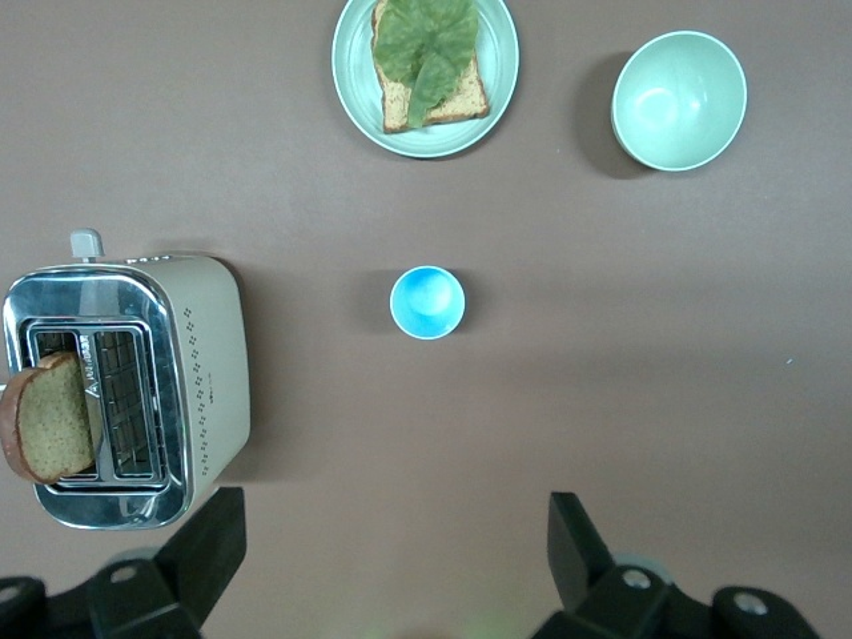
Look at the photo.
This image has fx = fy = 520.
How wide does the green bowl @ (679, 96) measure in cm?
13.3
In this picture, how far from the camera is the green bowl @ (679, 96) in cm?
56.0
